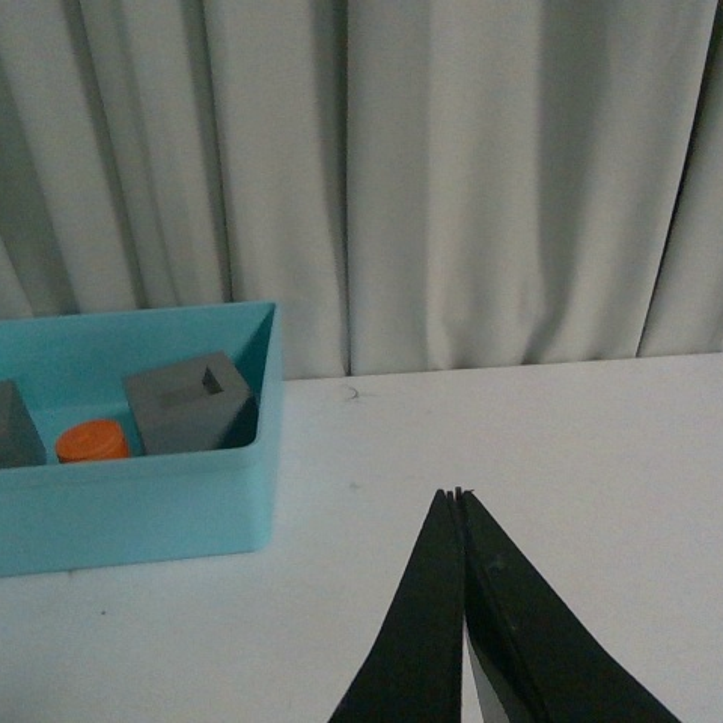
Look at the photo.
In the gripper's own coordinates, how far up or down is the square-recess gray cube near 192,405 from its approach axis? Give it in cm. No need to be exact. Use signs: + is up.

-19

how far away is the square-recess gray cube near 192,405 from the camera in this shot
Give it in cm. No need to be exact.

46

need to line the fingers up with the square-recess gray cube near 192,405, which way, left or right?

left

